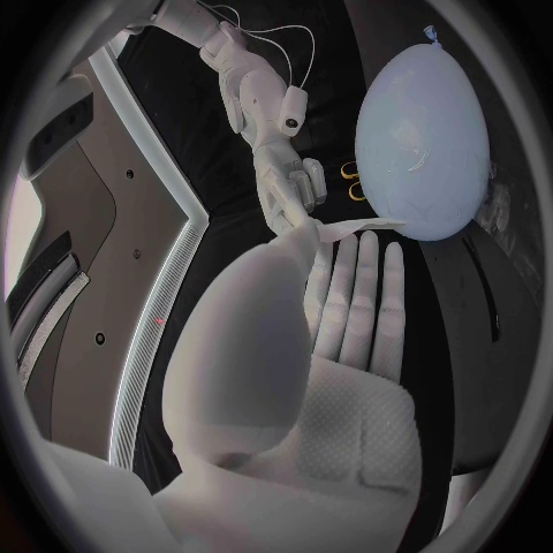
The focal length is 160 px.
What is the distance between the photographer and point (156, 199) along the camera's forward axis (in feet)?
3.456

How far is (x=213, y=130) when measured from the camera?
100.2 centimetres

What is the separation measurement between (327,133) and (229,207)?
3.332 feet

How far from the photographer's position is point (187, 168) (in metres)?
1.244

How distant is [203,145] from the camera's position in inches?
42.90

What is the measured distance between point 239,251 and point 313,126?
0.866 meters

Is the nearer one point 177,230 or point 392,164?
point 392,164

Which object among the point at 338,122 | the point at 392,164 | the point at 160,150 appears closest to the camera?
the point at 392,164

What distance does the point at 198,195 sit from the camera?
4.706 feet

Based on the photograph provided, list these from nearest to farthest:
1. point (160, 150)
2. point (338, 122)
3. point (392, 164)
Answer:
point (392, 164) < point (338, 122) < point (160, 150)

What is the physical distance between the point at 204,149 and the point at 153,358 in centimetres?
149.0

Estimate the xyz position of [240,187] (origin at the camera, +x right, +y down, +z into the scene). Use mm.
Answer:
(-351, -656, 1325)

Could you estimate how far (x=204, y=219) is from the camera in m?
1.520

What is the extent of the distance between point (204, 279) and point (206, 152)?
0.889m

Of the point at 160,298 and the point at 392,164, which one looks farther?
the point at 160,298

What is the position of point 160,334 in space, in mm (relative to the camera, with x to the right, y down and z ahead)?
(-990, 389, 1070)

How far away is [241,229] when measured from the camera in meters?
1.242

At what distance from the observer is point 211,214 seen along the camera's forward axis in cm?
157.0

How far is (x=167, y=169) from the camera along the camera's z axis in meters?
1.114

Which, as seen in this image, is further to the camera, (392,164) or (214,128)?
(214,128)

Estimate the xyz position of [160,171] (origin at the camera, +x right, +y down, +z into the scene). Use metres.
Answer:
(-1.058, -0.761, 1.056)

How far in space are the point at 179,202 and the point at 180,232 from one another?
0.231m

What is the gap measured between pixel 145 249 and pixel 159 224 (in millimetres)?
217
